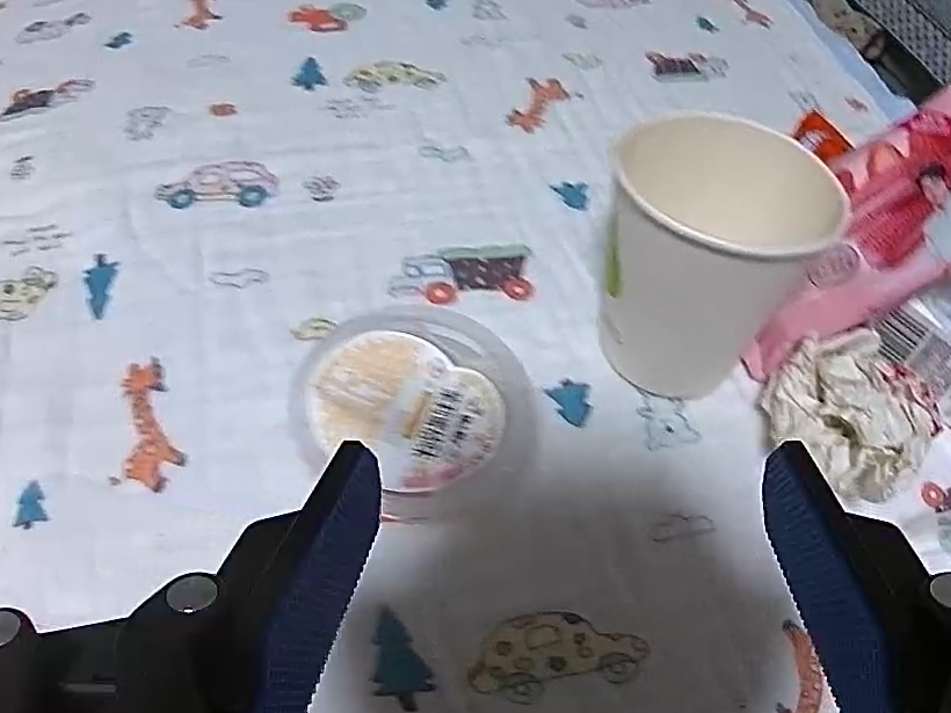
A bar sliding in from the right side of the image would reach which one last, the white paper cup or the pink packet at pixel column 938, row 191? The white paper cup.
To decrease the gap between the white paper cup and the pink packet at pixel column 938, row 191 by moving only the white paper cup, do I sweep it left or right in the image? Right.
